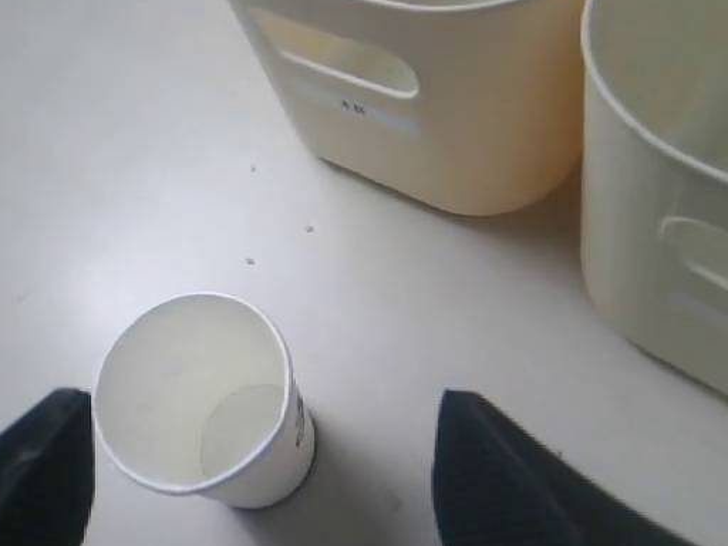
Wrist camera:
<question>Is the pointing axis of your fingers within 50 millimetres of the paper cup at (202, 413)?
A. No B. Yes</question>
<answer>A.</answer>
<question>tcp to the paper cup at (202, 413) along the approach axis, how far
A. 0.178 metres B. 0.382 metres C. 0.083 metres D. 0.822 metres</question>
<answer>A.</answer>
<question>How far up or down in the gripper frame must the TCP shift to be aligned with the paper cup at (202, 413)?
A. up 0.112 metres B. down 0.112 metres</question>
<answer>B.</answer>
